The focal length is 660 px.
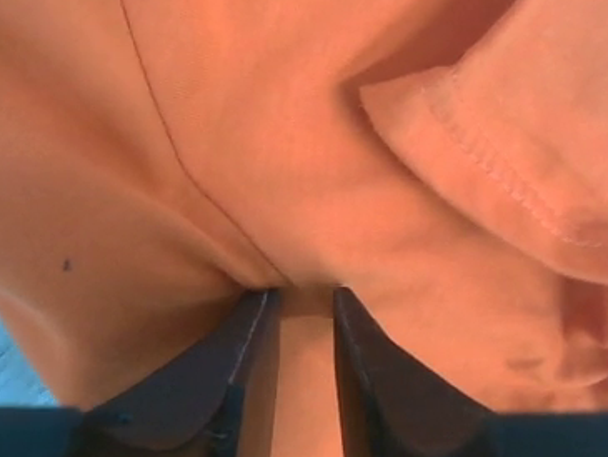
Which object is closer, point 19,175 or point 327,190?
point 19,175

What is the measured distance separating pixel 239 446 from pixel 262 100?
0.233 feet

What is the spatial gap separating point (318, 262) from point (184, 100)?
0.047m

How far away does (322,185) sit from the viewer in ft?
0.460

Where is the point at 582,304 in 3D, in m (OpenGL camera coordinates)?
(0.083, -0.023, -0.195)

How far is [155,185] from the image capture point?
0.127 meters

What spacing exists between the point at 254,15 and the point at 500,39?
0.055 meters

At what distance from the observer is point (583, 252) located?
0.588ft

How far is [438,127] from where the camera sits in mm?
145

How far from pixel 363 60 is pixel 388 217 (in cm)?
3.7

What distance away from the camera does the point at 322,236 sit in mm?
144

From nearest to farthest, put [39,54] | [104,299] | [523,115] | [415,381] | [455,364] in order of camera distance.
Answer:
1. [415,381]
2. [39,54]
3. [104,299]
4. [523,115]
5. [455,364]

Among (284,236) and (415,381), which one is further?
(284,236)

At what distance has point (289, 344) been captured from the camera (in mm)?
157

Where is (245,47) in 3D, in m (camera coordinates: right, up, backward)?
(-0.011, 0.034, -0.124)

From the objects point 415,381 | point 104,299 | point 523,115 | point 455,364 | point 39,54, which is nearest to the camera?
point 415,381

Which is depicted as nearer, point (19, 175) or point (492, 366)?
point (19, 175)

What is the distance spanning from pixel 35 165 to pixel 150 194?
22mm

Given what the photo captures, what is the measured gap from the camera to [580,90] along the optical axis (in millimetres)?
154

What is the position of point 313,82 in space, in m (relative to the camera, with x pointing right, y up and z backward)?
(0.002, 0.029, -0.132)

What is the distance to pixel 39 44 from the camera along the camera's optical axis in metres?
0.108

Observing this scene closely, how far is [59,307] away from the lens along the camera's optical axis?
0.128m
